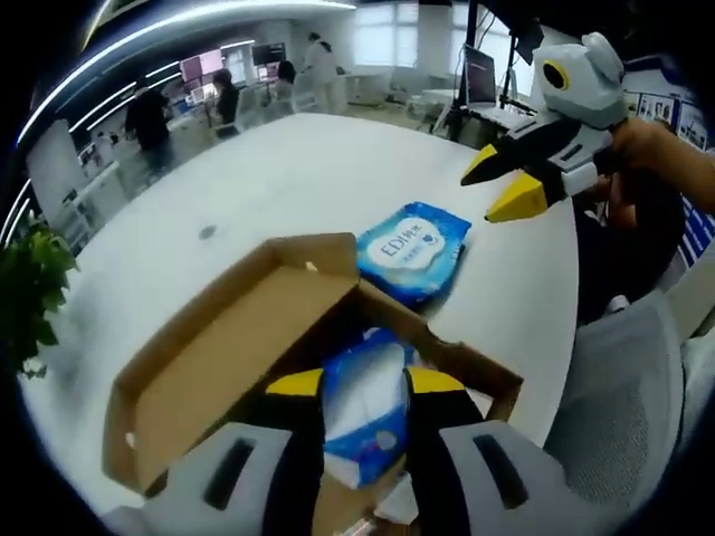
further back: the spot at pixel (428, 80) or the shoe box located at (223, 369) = spot at pixel (428, 80)
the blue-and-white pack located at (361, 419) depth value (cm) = 14.9
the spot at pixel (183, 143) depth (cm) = 183.8
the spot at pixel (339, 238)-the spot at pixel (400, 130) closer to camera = spot at pixel (339, 238)
